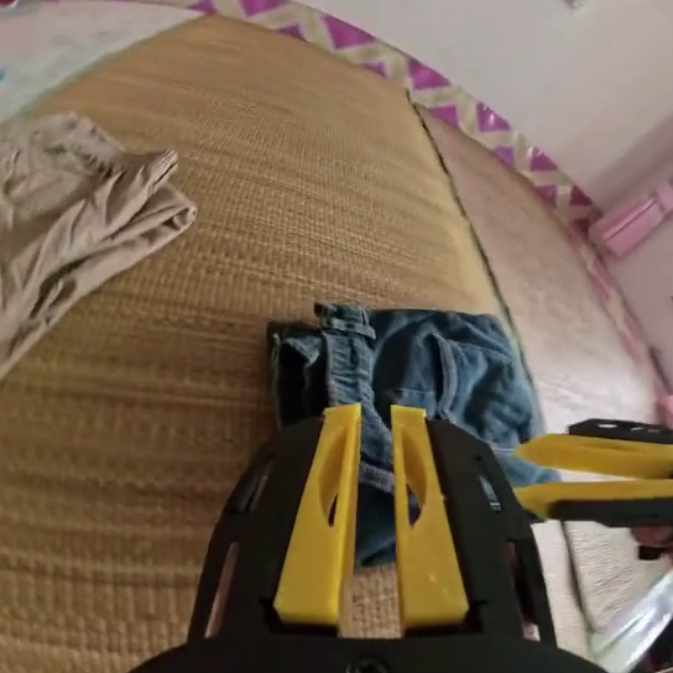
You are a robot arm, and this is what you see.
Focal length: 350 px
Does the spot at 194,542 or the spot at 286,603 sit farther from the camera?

The spot at 194,542.

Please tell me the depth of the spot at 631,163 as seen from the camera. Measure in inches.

76.1 inches.

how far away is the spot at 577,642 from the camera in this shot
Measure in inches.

14.6 inches.

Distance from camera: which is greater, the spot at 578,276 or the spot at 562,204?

The spot at 562,204.

